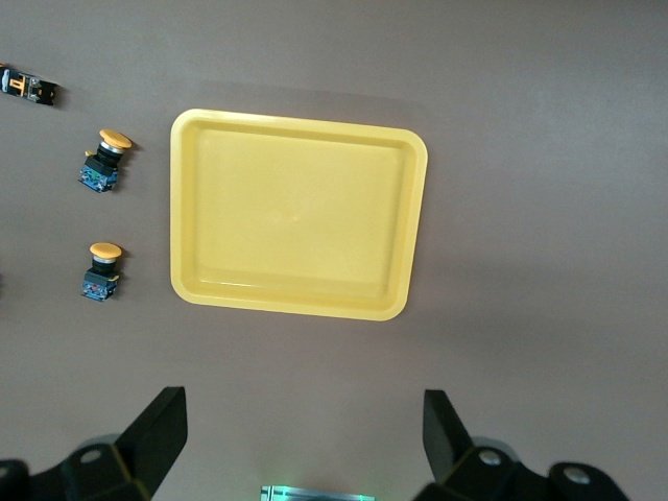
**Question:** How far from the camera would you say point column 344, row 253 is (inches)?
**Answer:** 23.0 inches, roughly.

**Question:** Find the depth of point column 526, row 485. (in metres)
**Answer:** Maybe 0.100 metres.

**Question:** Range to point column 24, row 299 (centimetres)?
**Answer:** About 60.5 centimetres.

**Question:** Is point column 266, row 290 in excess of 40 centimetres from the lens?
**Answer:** Yes.

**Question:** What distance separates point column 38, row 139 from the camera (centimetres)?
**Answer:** Estimated at 54.9 centimetres.

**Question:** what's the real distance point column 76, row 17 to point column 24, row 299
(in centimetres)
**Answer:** 40.8 centimetres or so.

